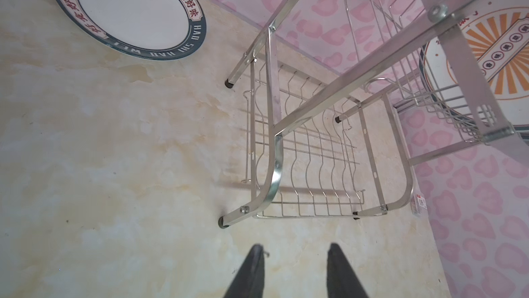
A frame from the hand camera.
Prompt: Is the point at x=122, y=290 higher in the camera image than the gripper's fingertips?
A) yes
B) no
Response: B

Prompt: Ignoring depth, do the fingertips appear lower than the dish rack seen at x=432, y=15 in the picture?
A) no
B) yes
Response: B

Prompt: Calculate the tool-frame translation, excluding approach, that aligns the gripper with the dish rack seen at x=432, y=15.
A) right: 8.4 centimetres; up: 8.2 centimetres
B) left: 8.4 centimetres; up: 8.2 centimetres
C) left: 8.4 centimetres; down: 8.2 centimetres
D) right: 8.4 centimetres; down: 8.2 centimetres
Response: A

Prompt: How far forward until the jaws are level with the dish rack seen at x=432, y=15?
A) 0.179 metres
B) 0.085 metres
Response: B

